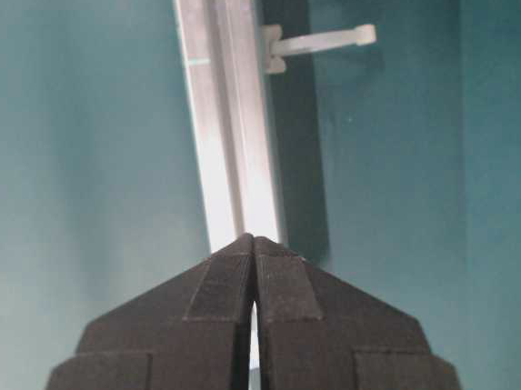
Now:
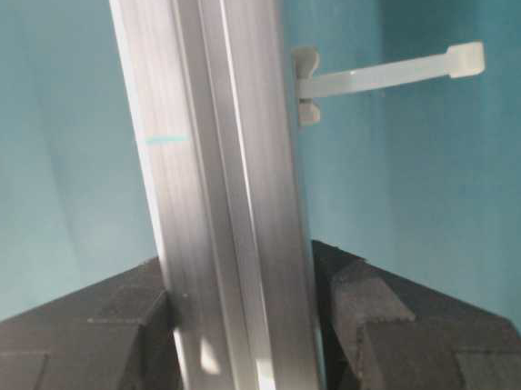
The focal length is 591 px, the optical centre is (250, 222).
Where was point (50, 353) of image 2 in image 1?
on the gripper
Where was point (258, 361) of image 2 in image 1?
out of view
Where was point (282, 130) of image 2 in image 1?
moved
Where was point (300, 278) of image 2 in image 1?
moved
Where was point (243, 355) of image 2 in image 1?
out of view
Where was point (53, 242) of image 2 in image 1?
out of view
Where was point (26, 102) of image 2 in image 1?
out of view
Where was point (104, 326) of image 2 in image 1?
on the gripper
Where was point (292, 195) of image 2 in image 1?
moved
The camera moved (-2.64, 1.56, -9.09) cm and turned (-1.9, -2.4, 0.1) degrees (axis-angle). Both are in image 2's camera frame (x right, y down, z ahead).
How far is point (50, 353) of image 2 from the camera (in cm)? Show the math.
In image 1: it moves with the camera, so can't triangulate
Estimated depth ≈ 8.1 cm
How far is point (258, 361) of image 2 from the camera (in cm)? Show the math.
In image 1: out of view, so can't triangulate
Estimated depth ≈ 12.8 cm
